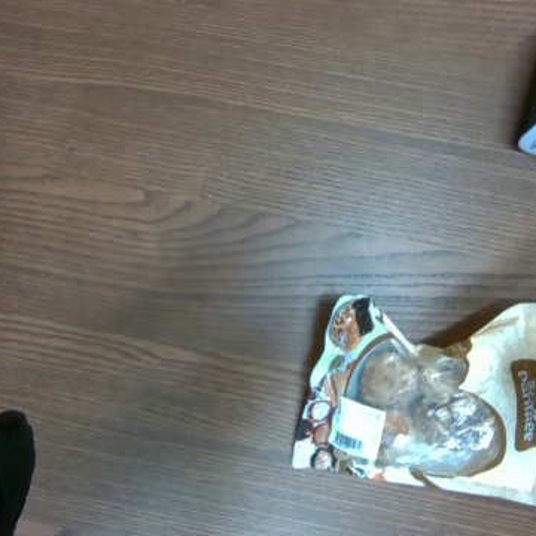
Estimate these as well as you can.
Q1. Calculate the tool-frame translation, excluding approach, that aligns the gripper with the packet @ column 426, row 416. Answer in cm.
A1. In the gripper frame, pointing the fingers straight at the packet @ column 426, row 416 calls for a shift of 11.1 cm to the right and 19.3 cm down.

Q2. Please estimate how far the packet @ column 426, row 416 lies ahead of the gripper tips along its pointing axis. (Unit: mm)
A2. The forward offset of the packet @ column 426, row 416 from the gripper's fingertips along the approach axis is 215 mm.

